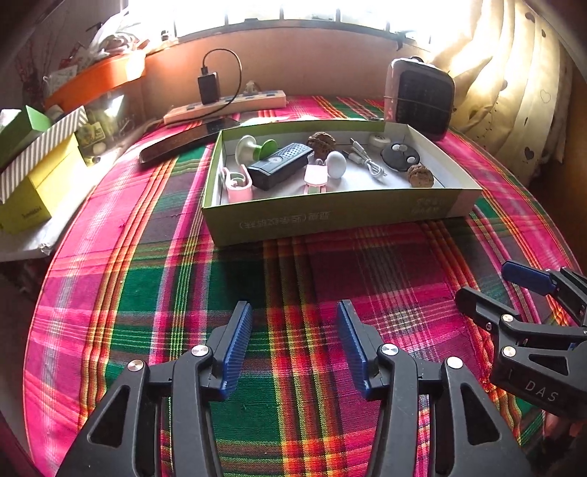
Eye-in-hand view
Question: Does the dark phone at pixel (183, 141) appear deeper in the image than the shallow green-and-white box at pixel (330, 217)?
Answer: Yep.

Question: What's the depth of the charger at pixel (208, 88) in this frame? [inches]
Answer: Approximately 13.6in.

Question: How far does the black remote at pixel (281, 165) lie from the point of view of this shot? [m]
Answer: Approximately 0.185m.

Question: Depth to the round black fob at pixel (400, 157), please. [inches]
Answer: Approximately 8.5in.

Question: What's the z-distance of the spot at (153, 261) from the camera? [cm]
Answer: Approximately 15.2cm.

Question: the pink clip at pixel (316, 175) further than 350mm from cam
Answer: Nope.

